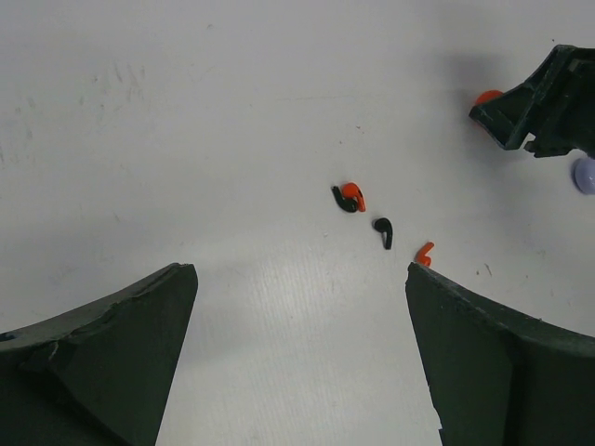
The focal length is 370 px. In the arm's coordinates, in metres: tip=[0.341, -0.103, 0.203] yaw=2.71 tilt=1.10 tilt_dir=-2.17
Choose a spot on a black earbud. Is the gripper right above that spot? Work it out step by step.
Black earbud: pixel (383, 225)
Where the gripper would land: (234, 284)
Gap right in the image ≈ 0.145 m
Gap up in the image ≈ 0.061 m
Image right, in the arm's axes = (cos(yaw), sin(yaw)) = (cos(2.71), sin(2.71)) = (-0.908, 0.418)
Image up, in the arm's axes = (-sin(yaw), cos(yaw)) = (-0.418, -0.908)
Move = gap right × image right + gap up × image up = 0.145 × (-0.908, 0.418) + 0.061 × (-0.418, -0.908) = (-0.157, 0.005) m
New position = tip + move = (0.341, -0.103) + (-0.157, 0.005) = (0.184, -0.098) m
Length of the move = √((-0.157)² + 0.005²) = 0.157 m
Lined up (within 0.02 m)? 0.157 ≥ 0.02, so no
